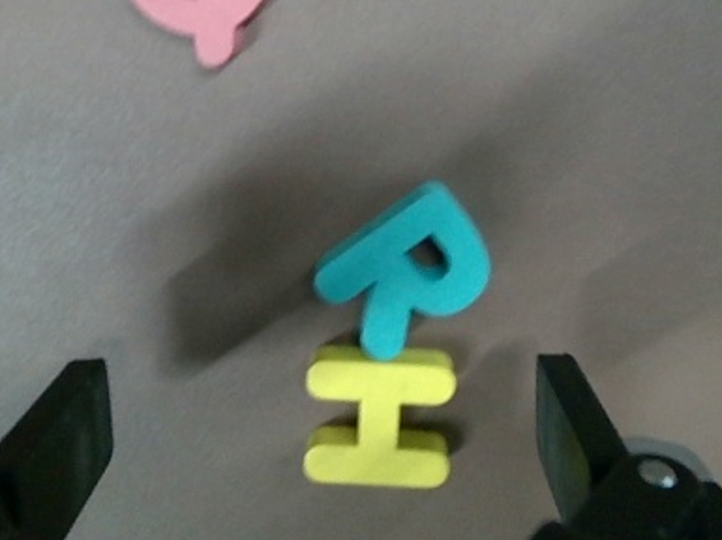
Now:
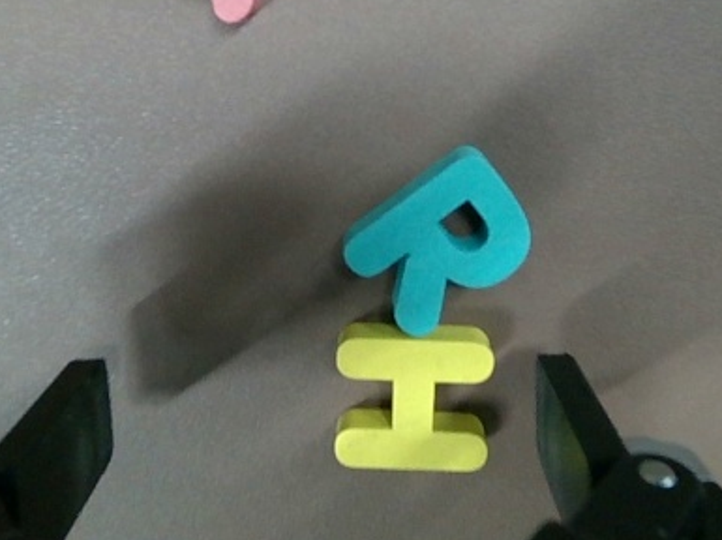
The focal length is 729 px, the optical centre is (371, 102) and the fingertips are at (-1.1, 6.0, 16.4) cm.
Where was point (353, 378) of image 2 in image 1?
[323, 398]
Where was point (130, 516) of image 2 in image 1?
[111, 526]
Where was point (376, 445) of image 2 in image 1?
[342, 461]
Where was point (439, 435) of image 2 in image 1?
[402, 453]
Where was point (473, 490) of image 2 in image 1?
[435, 504]
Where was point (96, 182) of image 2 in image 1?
[84, 210]
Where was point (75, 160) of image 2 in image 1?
[65, 189]
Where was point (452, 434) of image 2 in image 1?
[415, 451]
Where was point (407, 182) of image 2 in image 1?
[375, 216]
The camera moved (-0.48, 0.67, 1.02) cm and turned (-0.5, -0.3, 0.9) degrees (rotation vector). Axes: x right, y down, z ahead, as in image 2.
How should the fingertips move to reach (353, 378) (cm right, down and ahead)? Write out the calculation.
In image 1: (323, 398)
Lens distortion: small
Without the rotation = (323, 398) rotated by (0.5, 0.3, -0.9) degrees = (332, 391)
Parallax in x = 332 - 353 = -21 px
Pixels from centre = 332 - 371 = -39 px
Depth = (focal length * move right - pixels from centre * move ahead) / parallax = (729 * (-0.48) - (-39) * 1.02) / (-21) = (-349.92 - (-39.78)) / (-21) = -310.14 / (-21) = 14.8 cm
Right of the camera = (x - centre x) * depth / focal length = (353 - 371) * 14.8 / 729 = -0.4 cm
Down from the camera = (y - centre y) * depth / focal length = (378 - 102) * 14.8 / 729 = 5.6 cm
From the fingertips = (right, down, depth) - fingertips = (-0.4, 5.6, 14.8) - (-1.1, 6.0, 16.4) = (0.7, -0.4, -1.6) cm
Is that point where the fingertips would close? yes
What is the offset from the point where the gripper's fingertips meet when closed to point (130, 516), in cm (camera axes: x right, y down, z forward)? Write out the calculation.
In image 1: (111, 526)
Lens distortion: small
Without the rotation = (111, 526) rotated by (0.5, 0.3, -0.9) degrees = (123, 521)
Parallax in x = 123 - 130 = -7 px, too small to triangulate
Estimated depth ≈ 16.4 cm
Right of the camera ≈ -5.5 cm
Down from the camera ≈ 9.5 cm
From the fingertips = (right, down, depth) - fingertips = (-5.5, 9.5, 16.4) - (-1.1, 6.0, 16.4) = (-4.4, 3.5, 0.0) cm
Is that point where the fingertips would close? no
